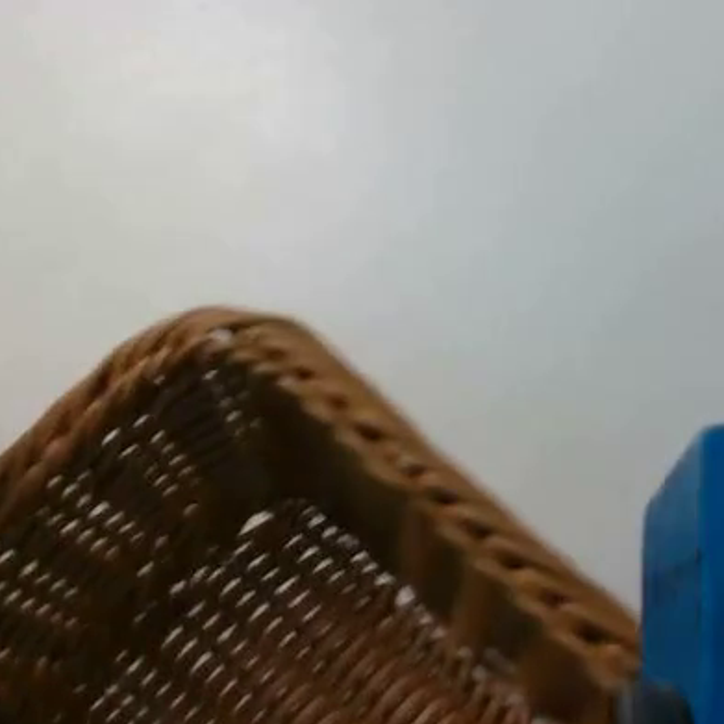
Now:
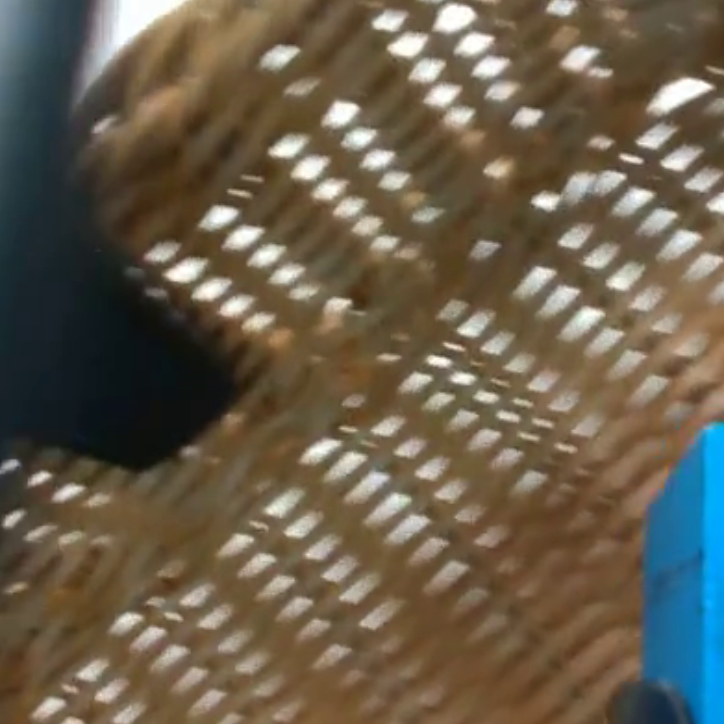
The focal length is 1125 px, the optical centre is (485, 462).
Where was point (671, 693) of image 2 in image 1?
on the gripper
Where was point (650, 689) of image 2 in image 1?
on the gripper
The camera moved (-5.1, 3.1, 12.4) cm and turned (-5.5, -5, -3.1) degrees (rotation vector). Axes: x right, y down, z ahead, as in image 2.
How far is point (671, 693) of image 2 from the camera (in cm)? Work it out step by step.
Match in image 1: it moves with the camera, so can't triangulate
Estimated depth ~ 11.1 cm
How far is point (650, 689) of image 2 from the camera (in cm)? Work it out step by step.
Match in image 1: it moves with the camera, so can't triangulate
Estimated depth ~ 11.3 cm
